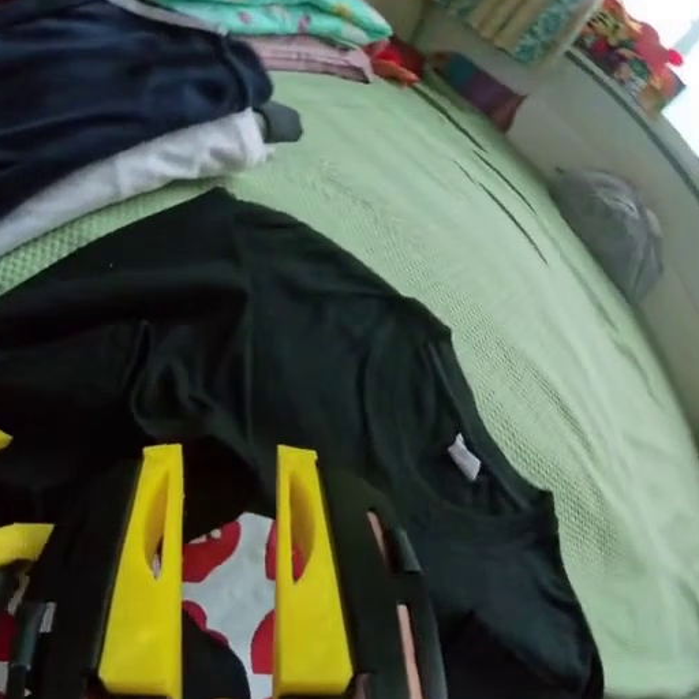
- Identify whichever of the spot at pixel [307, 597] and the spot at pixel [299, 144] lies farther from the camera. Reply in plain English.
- Of the spot at pixel [307, 597] and the spot at pixel [299, 144], the camera is farther from the spot at pixel [299, 144].
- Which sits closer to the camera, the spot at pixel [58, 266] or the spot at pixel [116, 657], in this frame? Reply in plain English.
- The spot at pixel [58, 266] and the spot at pixel [116, 657] differ in depth, and the closer of them is the spot at pixel [116, 657].
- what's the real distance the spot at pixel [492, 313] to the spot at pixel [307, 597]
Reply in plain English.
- The distance from the spot at pixel [492, 313] to the spot at pixel [307, 597] is 35.9cm.
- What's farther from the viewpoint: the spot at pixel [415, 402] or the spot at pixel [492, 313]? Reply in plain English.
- Between the spot at pixel [415, 402] and the spot at pixel [492, 313], the more distant from the lens is the spot at pixel [492, 313].
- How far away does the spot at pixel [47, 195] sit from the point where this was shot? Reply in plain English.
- The spot at pixel [47, 195] is at a depth of 17.8cm.
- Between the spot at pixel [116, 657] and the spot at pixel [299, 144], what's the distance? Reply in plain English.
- In the real scene, the spot at pixel [116, 657] and the spot at pixel [299, 144] are separated by 43.7cm, point to point.
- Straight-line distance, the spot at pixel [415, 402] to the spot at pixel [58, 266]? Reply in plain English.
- The direct distance between the spot at pixel [415, 402] and the spot at pixel [58, 266] works out to 23.4cm.
